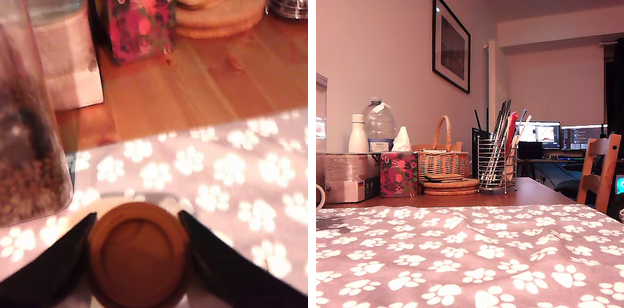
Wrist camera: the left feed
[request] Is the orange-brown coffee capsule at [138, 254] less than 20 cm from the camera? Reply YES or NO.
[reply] YES
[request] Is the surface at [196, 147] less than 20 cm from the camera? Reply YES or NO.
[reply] NO
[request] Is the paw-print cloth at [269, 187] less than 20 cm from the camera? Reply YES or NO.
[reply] NO
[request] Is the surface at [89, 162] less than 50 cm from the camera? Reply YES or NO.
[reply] YES
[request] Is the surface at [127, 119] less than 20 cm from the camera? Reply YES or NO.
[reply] NO
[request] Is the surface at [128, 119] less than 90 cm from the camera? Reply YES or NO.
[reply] YES
